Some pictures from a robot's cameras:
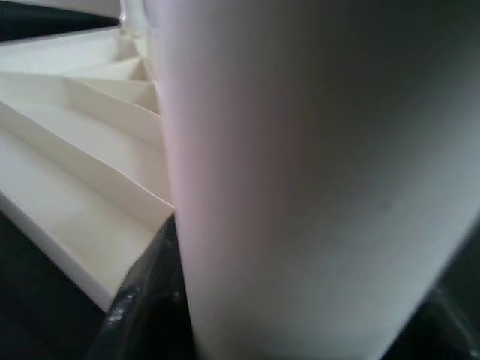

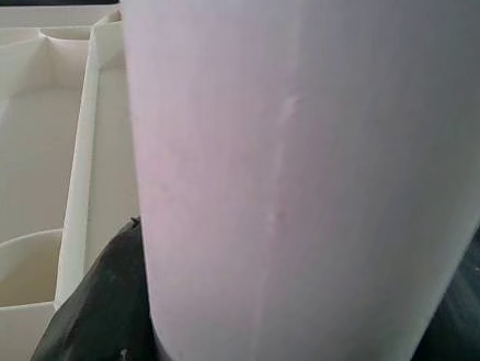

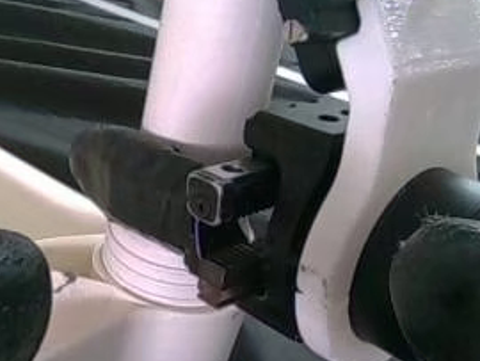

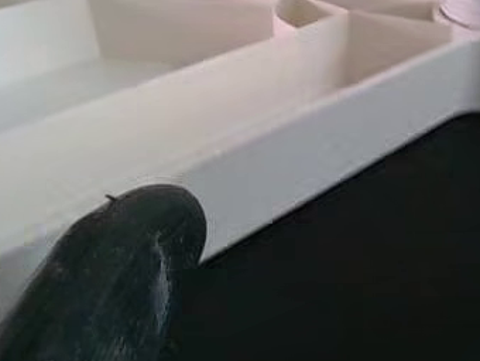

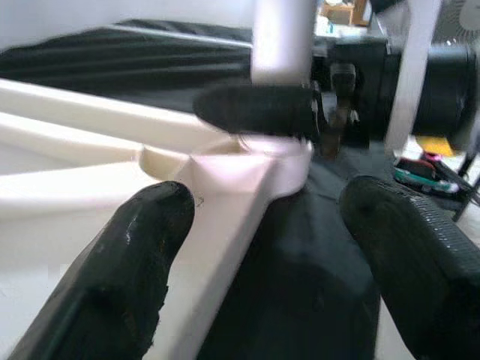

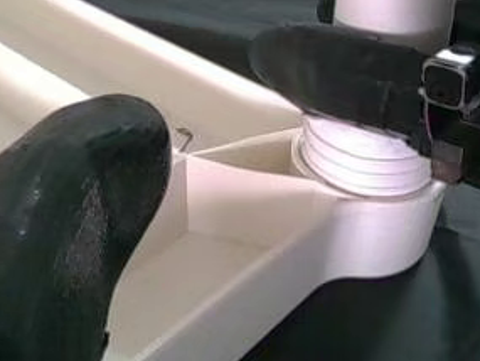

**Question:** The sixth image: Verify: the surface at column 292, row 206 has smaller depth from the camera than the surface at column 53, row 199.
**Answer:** no

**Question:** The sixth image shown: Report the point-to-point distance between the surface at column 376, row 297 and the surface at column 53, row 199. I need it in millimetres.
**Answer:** 207 mm

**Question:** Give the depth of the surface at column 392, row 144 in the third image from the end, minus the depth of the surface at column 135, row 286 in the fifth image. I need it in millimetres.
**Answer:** 137 mm

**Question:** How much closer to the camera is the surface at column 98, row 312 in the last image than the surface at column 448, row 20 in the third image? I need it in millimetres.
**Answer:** 87 mm

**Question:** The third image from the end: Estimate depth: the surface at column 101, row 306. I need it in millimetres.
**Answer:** 69 mm

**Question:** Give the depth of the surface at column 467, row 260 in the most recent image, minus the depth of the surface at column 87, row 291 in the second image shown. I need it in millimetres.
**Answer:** 214 mm

